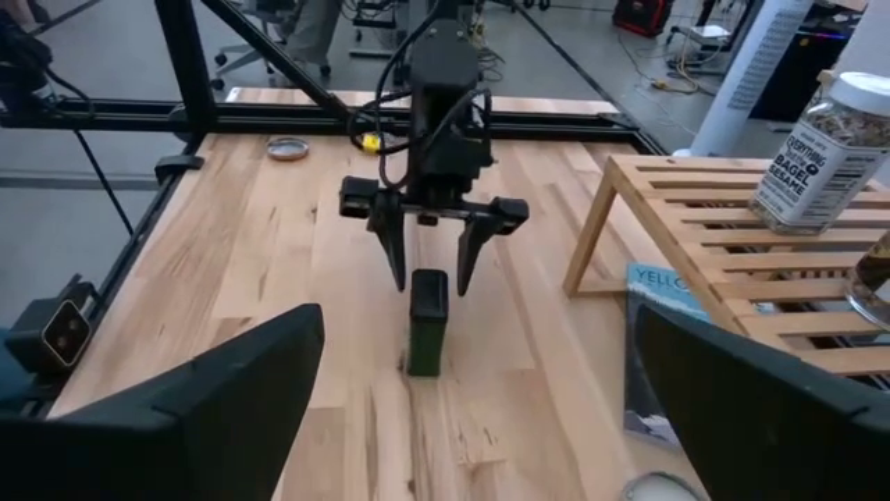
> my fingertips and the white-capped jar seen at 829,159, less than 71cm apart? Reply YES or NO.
YES
